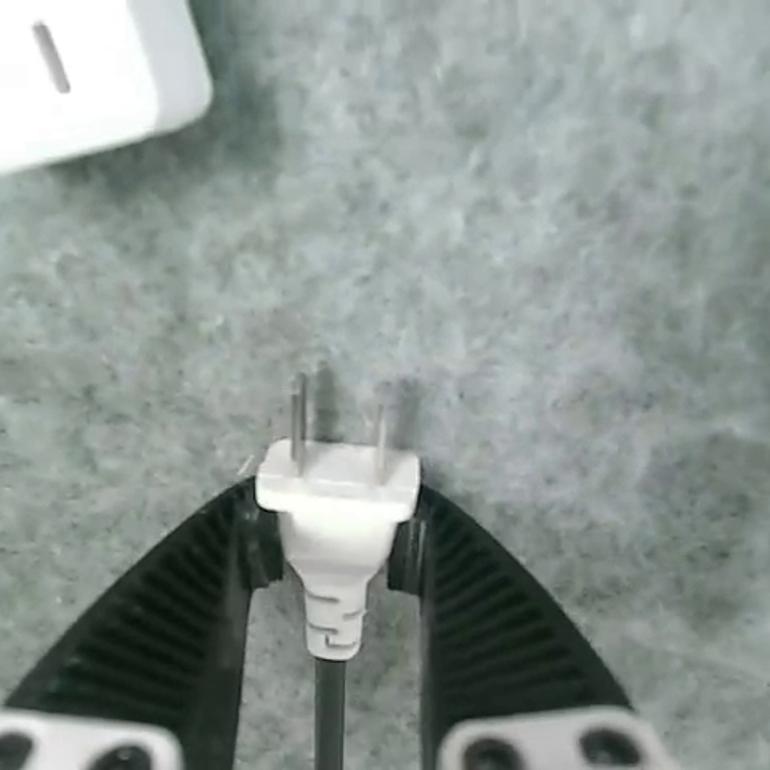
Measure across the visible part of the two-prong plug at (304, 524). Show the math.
Physical size ~ 2.1 cm
Edge pixels: (260, 506), (386, 557)
Size in the image = sqrt((386 - 260)**2 + (557 - 506)**2) = 136 px
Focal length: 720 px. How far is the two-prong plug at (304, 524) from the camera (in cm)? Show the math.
Distance from the camera = focal length * physical size / size in the image = 720 * 2.1 / 136 = 11.1 cm
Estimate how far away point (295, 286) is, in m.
0.104
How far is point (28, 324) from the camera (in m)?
0.108
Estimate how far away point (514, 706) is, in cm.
8.0
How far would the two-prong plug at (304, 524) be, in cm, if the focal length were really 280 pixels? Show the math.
Distance from the camera = focal length * physical size / size in the image = 280 * 2.1 / 136 = 4.3 cm
